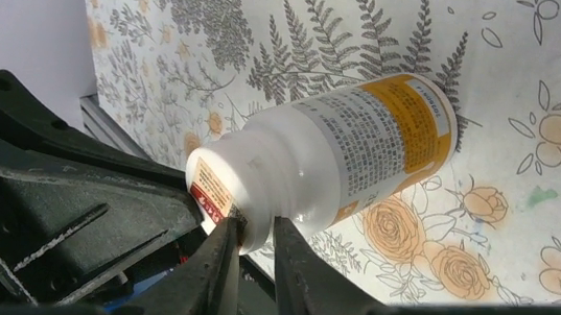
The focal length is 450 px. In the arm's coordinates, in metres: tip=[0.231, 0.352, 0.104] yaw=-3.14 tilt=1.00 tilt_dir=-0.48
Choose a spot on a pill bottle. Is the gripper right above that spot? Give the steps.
Pill bottle: pixel (339, 147)
Spot straight below the gripper: (256, 226)
Gap right in the picture: about 0.003 m
Gap up in the picture: about 0.021 m
Picture right, in the arm's axes = (cos(yaw), sin(yaw)) = (cos(-3.14), sin(-3.14)) = (-1.000, -0.002)
Picture up, in the arm's axes = (-sin(yaw), cos(yaw)) = (0.002, -1.000)
Move = gap right * picture right + gap up * picture up = 0.003 * (-1.000, -0.002) + 0.021 * (0.002, -1.000) = (-0.003, -0.021) m
Target = tip + move = (0.231, 0.352) + (-0.003, -0.021) = (0.228, 0.331) m
Length of the move = sqrt((-0.003)^2 + (-0.021)^2) = 0.021 m
Lined up (within 0.02 m)? 0.021 >= 0.02, so no
